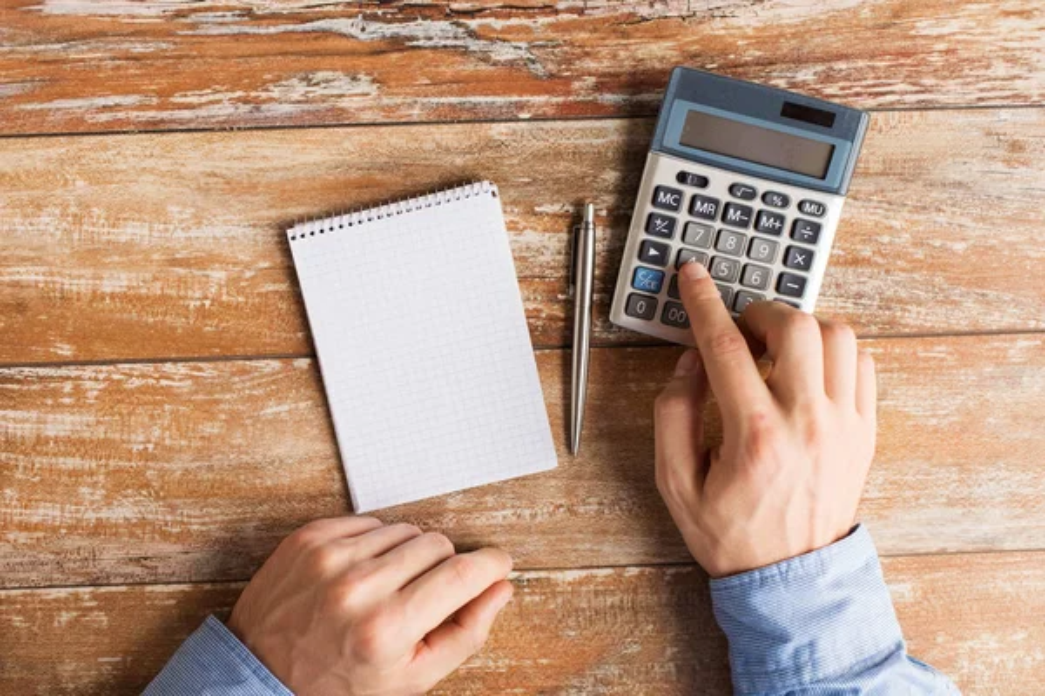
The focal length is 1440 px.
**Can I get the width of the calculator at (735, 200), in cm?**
around 10.8 centimeters

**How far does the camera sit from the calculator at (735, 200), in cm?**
around 72.8 centimeters

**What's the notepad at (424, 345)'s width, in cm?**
around 10.8 centimeters

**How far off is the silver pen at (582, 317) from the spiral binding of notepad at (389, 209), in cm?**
around 11.4 centimeters

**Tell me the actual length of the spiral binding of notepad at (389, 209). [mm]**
around 109 millimeters

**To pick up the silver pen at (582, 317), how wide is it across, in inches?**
around 0.4 inches

